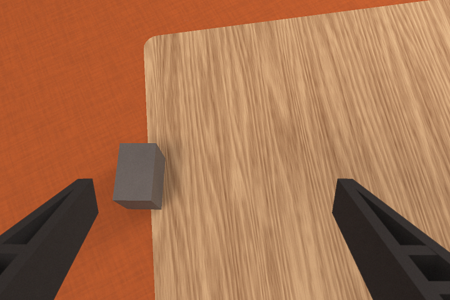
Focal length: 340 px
Question: What do the fingertips have to move, sideways, up/down and forward/back, to reach the point at <335, 47>?
A. left 0.10 meters, up 0.01 meters, forward 0.24 meters
B. right 0.10 meters, up 0.01 meters, forward 0.24 meters
Answer: B.

Question: By how much, and which way, is the block off to the side of the gripper?
A. right 0.05 meters
B. left 0.05 meters
Answer: B.

Question: Give the straight-line distance between the point at <174, 299> and the tool tip.
A. 0.09 meters
B. 0.17 meters
Answer: B.

